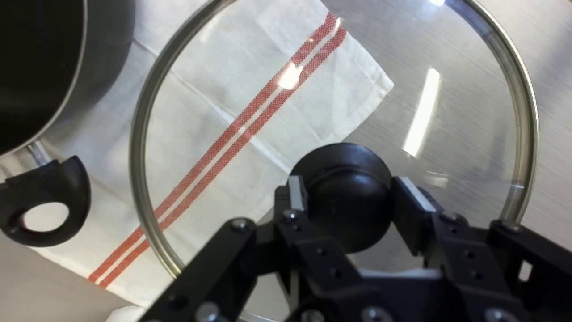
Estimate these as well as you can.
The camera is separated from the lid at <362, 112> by 319 millimetres.
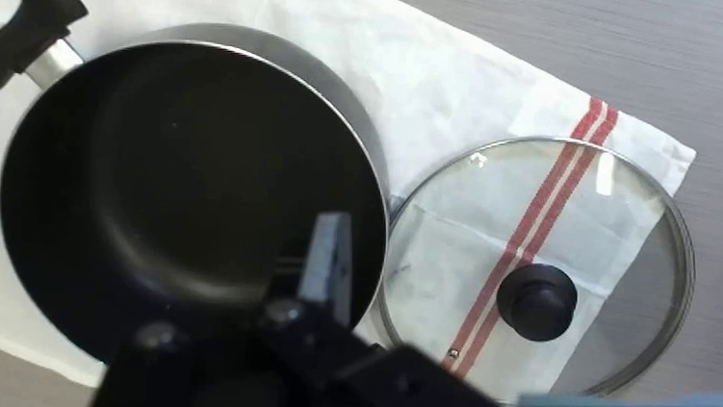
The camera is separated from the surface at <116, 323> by 550 millimetres.
